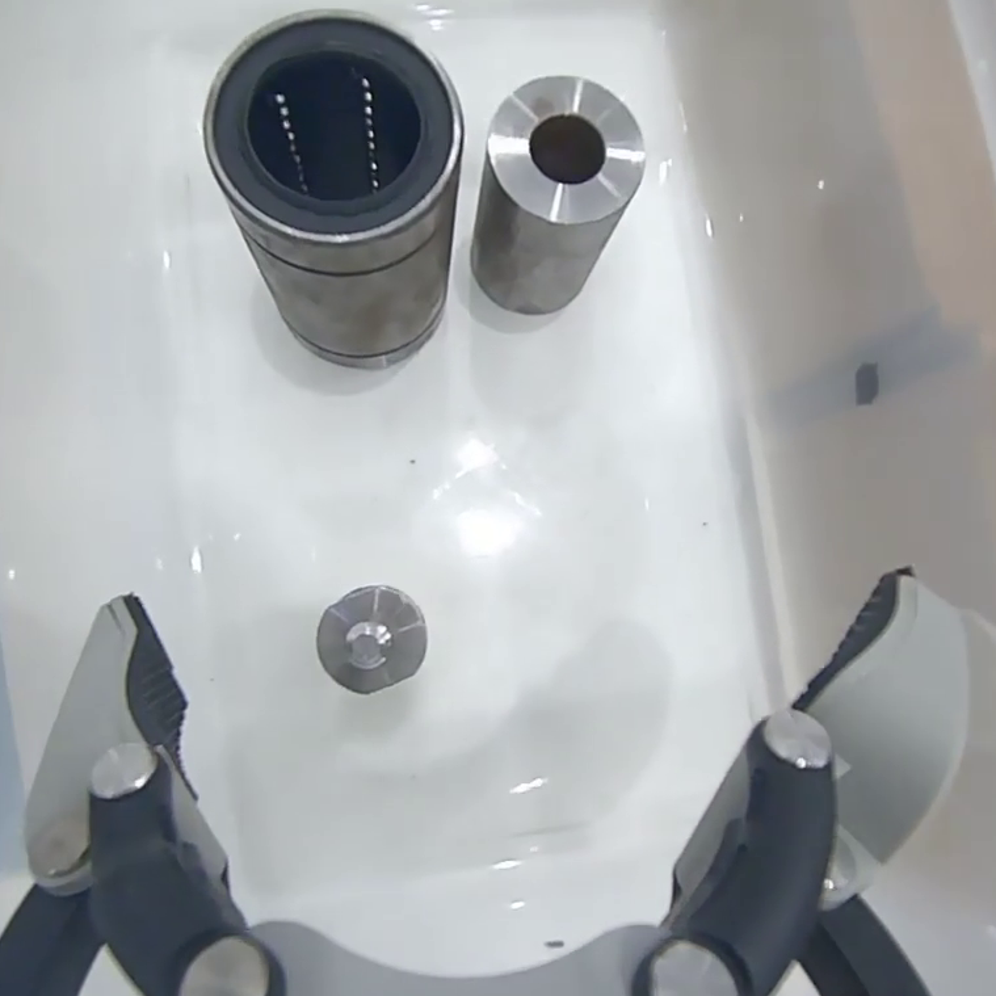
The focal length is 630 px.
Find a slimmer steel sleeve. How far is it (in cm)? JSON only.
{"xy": [553, 198], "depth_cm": 14.5}
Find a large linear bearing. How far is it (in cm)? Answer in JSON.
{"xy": [339, 234], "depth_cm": 12.3}
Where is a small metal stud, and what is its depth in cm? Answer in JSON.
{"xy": [374, 637], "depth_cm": 14.1}
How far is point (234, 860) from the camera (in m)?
0.183
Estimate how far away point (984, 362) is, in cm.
11.5
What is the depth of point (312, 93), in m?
0.132
